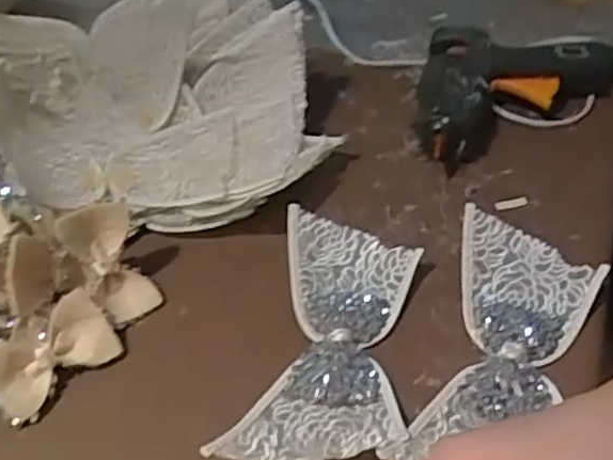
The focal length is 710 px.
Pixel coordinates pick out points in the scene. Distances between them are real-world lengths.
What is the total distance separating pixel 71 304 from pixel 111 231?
0.058 meters

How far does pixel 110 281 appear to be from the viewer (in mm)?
486

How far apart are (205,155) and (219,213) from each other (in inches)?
2.50

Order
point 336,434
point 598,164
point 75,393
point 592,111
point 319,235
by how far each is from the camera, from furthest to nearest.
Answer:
1. point 592,111
2. point 598,164
3. point 319,235
4. point 75,393
5. point 336,434

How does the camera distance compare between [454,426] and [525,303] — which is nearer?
[454,426]

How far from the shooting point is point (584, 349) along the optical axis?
455 millimetres

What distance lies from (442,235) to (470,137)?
0.306ft

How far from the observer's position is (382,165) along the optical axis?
604mm

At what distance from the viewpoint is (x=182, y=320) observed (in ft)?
1.660

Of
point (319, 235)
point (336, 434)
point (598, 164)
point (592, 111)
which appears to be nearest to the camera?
point (336, 434)

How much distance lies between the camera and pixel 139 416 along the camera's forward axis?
47.2 cm

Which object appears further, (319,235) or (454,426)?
(319,235)

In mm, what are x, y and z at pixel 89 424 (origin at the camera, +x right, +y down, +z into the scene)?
(-140, 126, 450)

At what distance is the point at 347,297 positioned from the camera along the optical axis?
1.607 feet

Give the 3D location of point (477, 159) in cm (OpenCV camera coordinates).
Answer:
(13.8, -5.7, 58.9)

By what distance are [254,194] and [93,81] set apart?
162 mm

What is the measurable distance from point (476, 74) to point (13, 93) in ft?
1.210

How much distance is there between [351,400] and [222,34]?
34.5cm

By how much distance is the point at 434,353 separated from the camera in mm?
458

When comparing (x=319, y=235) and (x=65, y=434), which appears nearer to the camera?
(x=65, y=434)

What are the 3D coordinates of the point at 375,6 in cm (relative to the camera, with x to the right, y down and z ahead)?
(7.4, -24.3, 80.0)

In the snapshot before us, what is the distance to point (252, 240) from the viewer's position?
547 mm

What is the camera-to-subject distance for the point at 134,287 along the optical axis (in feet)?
1.612
